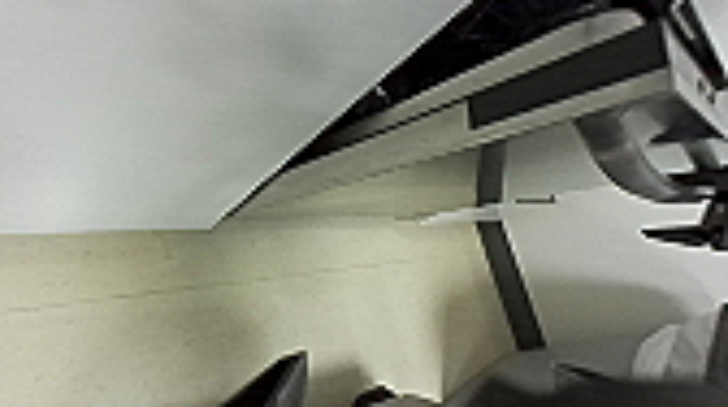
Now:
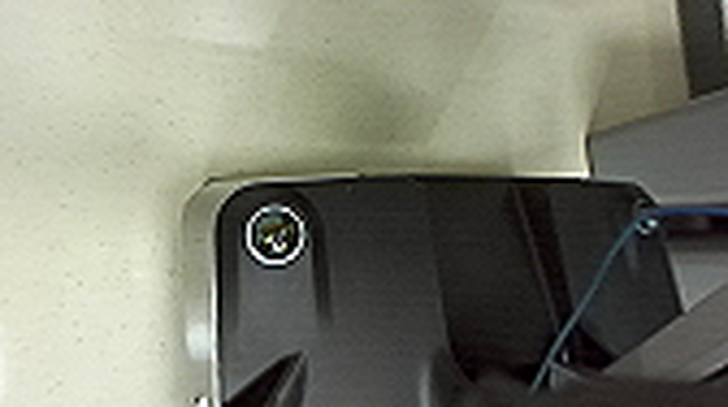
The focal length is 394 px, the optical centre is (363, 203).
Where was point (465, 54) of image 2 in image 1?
[307, 275]
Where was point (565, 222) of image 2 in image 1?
out of view
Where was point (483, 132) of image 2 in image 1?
[330, 342]
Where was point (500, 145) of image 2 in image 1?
[347, 349]
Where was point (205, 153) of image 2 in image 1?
out of view
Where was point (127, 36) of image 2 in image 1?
out of view
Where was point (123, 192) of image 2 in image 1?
out of view
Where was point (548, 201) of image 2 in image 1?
out of view
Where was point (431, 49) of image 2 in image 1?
[275, 280]
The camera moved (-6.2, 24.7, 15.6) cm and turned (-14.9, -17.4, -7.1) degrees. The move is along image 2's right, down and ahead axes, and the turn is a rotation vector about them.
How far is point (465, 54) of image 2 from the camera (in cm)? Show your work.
Same point in image 1: (307, 275)
Lens distortion: small
Corrected for the turn = (307, 275) rotated by (14.9, 17.4, 7.1) degrees = (426, 171)
Shift in y = 171 - 54 = 117 px
Pixels from centre = 171 - 203 = -32 px
Depth = (focal length * move down - pixels from centre * move ahead) / shift = (394 * 24.7 - (-32) * 15.6) / 117 = (9731.8 - (-499.2)) / 117 = 10231 / 117 = 87.4 cm
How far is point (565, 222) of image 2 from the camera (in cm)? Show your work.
Same point in image 1: out of view, so can't triangulate
Estimated depth ≈ 51.5 cm
